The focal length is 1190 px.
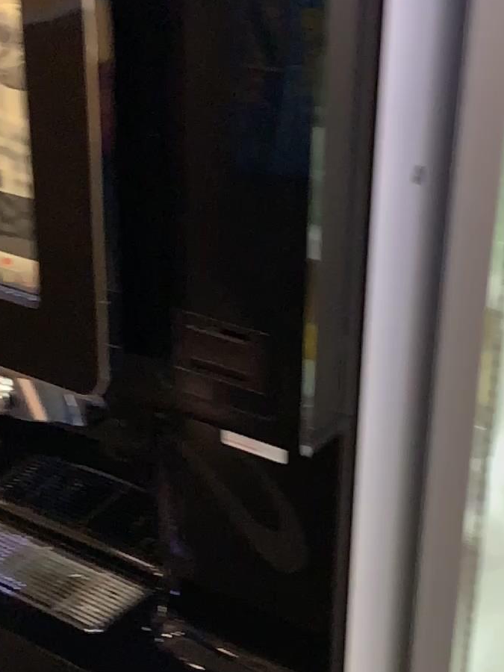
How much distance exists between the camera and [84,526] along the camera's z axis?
3.79 feet

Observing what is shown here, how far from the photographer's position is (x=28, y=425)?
1.13 m

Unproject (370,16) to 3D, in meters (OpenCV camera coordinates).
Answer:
(0.08, -0.23, 0.85)

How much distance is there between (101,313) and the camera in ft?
3.15

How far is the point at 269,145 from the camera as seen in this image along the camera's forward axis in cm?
85

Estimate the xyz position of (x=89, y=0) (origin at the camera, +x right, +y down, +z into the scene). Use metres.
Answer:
(-0.12, -0.24, 0.85)

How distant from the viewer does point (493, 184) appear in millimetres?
966

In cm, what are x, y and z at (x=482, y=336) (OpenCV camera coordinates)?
(20, 0, 104)

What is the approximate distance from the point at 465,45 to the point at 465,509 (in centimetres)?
41

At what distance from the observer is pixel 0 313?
3.19 ft

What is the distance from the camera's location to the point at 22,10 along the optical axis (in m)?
0.85

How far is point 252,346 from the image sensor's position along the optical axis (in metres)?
0.92

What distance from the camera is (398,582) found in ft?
3.67
